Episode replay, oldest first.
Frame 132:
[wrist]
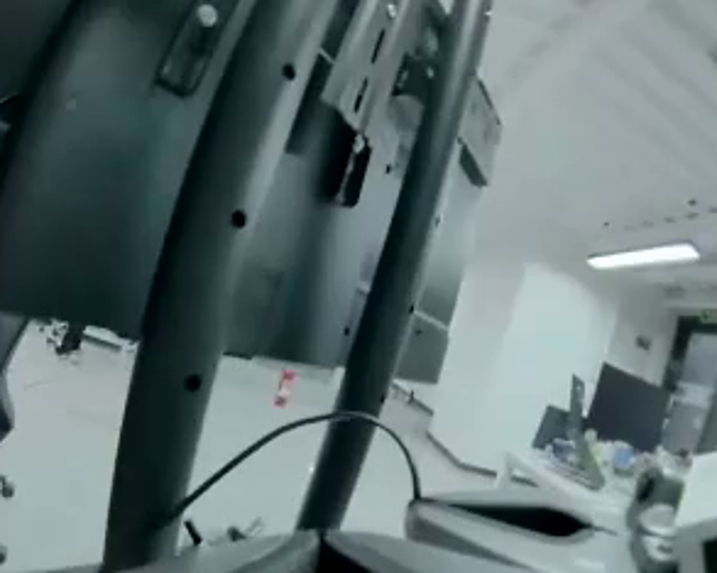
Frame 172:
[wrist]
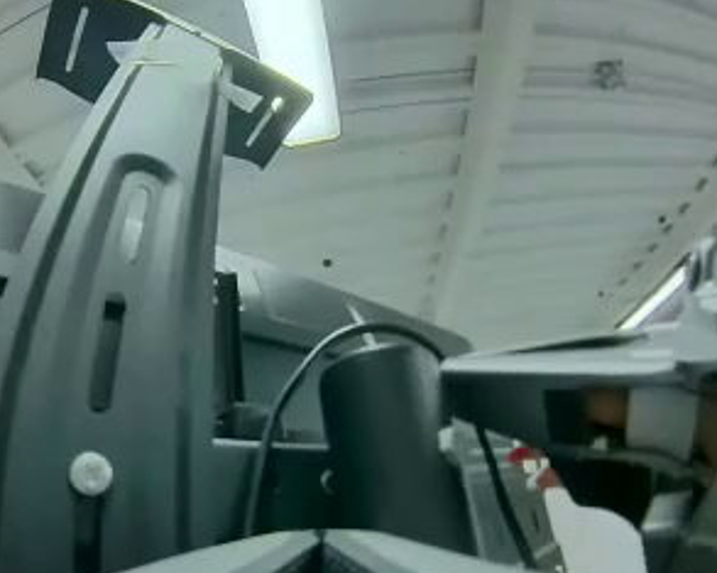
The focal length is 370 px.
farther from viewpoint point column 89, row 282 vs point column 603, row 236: Point column 603, row 236
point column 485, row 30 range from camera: 1.2 m
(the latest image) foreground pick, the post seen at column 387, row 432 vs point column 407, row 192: The post seen at column 387, row 432
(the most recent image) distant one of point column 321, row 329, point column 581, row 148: Point column 581, row 148
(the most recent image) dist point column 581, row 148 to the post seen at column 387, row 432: 2.2 m
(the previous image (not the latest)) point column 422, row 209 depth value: 0.4 m
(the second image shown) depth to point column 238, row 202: 1.7 m
